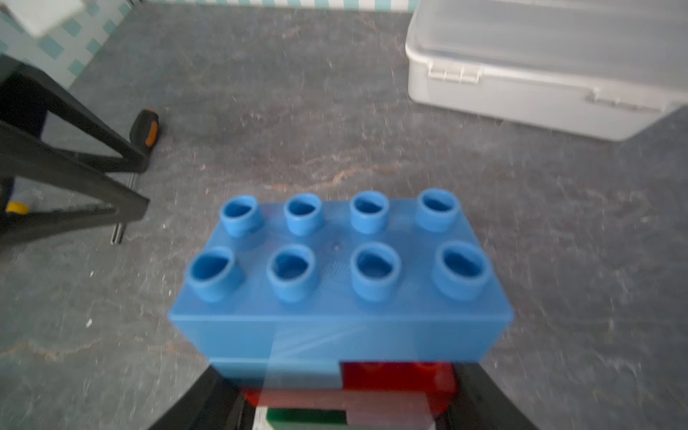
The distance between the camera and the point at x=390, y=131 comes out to thirty-two centimetres.
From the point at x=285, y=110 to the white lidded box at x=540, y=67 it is thirty centimetres.
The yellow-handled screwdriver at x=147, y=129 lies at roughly thirty-six centimetres from the camera.
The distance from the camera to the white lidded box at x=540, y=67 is twenty-three centimetres.
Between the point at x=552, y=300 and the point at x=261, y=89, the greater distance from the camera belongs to the point at x=261, y=89.
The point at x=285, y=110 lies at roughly thirty-six centimetres from the camera.
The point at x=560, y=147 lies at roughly twenty-eight centimetres from the camera.
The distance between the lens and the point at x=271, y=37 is forty-three centimetres.
